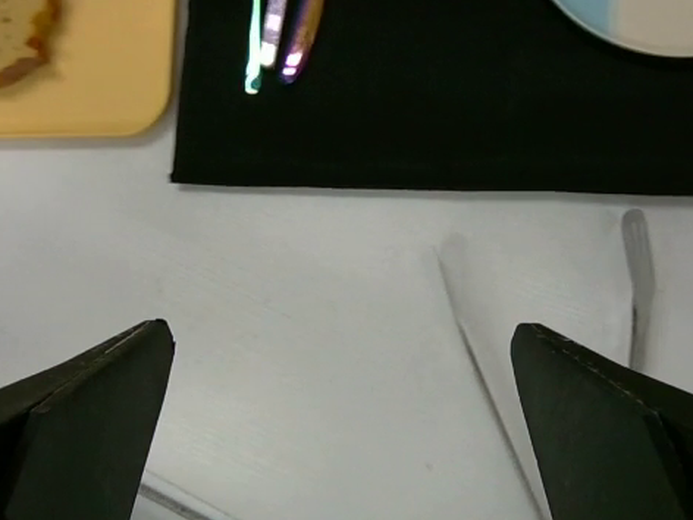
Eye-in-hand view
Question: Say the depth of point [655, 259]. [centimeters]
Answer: Approx. 38 centimeters.

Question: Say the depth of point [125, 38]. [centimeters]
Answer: Approx. 44 centimeters.

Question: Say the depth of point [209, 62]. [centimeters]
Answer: Approx. 42 centimeters.

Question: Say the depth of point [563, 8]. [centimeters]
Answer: Approx. 38 centimeters.

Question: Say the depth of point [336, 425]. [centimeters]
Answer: Approx. 40 centimeters.

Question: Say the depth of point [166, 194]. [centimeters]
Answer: Approx. 42 centimeters.

